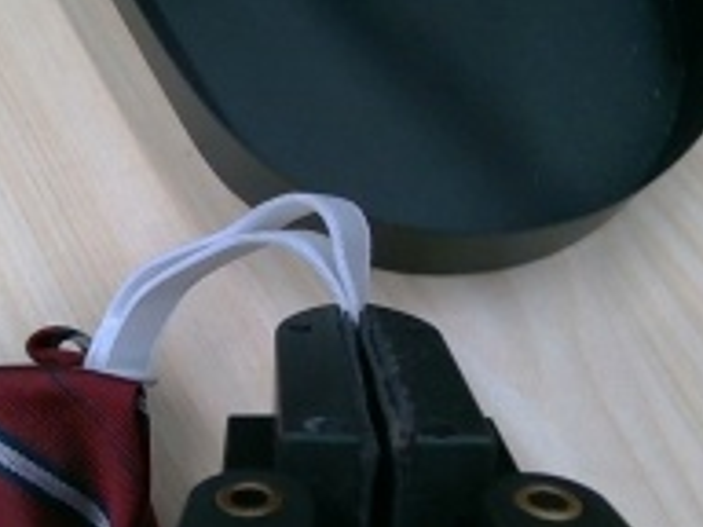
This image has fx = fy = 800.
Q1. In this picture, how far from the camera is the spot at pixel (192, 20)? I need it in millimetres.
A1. 226 mm

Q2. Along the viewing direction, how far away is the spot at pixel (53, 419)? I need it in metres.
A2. 0.168 m

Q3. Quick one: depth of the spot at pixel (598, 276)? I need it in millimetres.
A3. 221 mm

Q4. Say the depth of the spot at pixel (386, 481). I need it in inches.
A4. 3.1 in

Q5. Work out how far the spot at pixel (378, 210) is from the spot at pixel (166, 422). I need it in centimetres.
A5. 7.8 cm

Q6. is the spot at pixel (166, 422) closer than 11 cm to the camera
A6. No

